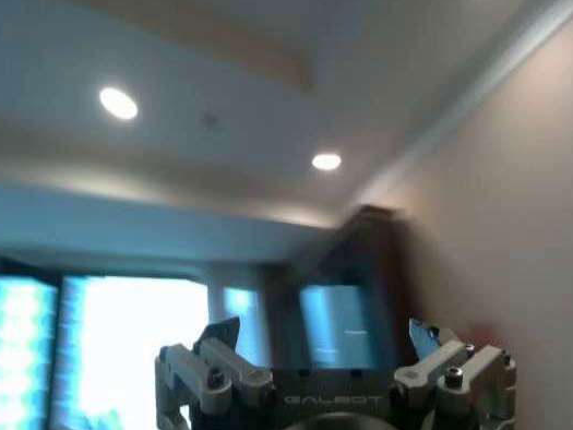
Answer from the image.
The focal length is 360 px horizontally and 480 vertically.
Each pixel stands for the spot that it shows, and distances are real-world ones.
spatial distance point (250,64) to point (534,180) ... 1.48 meters
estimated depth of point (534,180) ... 1.70 meters
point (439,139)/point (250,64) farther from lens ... Point (439,139)
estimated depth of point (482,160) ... 1.94 meters
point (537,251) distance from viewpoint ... 1.67 meters
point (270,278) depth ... 3.43 meters
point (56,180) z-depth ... 1.91 meters
